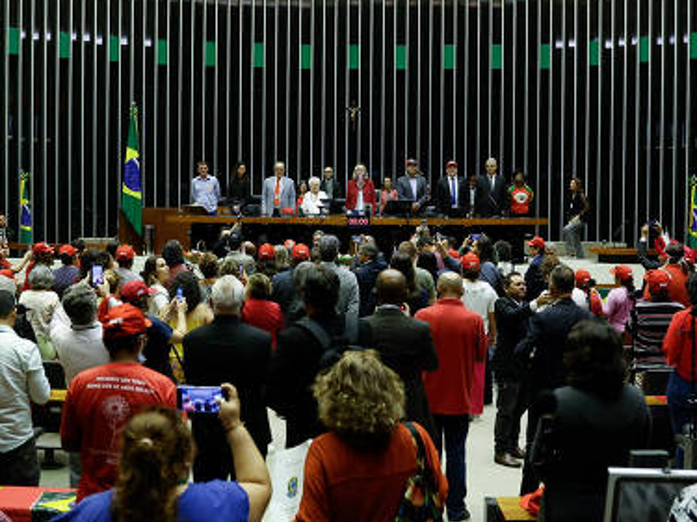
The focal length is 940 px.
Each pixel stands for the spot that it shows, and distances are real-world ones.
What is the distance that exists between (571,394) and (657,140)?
51.4 feet

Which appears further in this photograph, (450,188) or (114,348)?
(450,188)

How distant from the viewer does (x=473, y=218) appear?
46.4ft

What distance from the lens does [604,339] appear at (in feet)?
10.9

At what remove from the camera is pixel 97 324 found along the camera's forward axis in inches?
200

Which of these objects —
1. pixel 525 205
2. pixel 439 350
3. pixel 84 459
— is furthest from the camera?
pixel 525 205

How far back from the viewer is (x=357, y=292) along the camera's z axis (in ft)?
22.8

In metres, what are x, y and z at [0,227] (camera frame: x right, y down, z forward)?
(-5.27, -0.51, 14.22)

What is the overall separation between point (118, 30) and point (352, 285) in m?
13.1

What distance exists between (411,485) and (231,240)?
901 centimetres

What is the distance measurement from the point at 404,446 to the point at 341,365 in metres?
0.30

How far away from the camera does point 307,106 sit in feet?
63.1

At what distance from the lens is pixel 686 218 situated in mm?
16926

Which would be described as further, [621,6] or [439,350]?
[621,6]

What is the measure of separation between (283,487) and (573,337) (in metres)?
1.30

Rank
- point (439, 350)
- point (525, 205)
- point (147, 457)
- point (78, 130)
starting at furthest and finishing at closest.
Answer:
point (78, 130)
point (525, 205)
point (439, 350)
point (147, 457)

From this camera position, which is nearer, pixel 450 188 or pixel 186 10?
pixel 450 188

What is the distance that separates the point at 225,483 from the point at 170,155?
1708 centimetres

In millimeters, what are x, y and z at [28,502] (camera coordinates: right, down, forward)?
(-1269, 959, 3732)

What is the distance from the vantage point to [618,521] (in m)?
2.69

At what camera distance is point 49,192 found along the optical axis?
1775cm

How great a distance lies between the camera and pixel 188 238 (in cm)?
1451

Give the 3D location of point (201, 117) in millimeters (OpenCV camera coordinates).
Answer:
(-2933, -2855, 18736)
